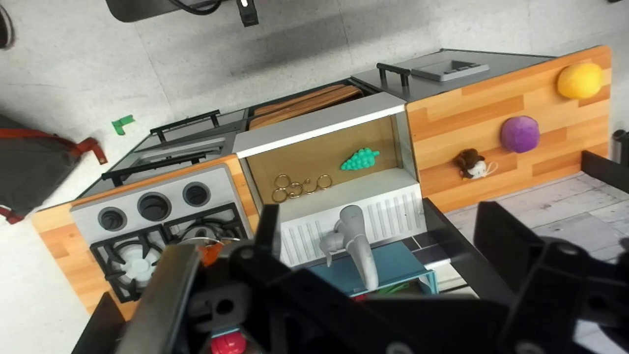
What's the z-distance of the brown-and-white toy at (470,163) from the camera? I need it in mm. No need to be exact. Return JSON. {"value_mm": 666}
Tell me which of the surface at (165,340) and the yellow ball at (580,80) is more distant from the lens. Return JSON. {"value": "yellow ball at (580,80)"}
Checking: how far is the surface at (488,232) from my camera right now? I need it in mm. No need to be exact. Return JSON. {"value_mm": 151}
